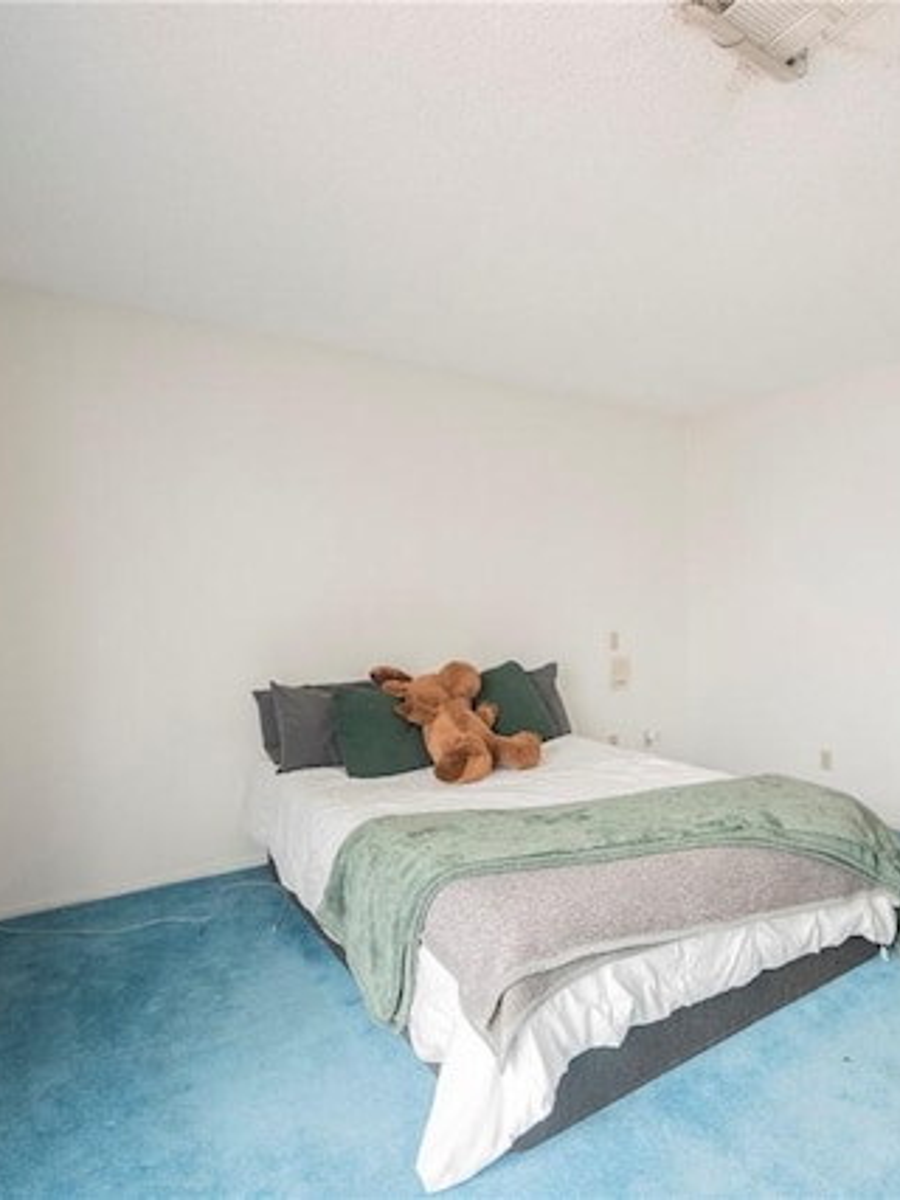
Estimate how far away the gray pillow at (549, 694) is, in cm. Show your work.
Edge pixels: (542, 664), (566, 735)
True span ~ 40.1 cm
Span in pixels = sqrt((566 - 542)**2 + (735 - 664)**2) = 75 px
Focal length ~ 720 px
Distance from the camera = focal length * true span / span in pixels = 720 * 40.1 / 75 = 385.0 cm
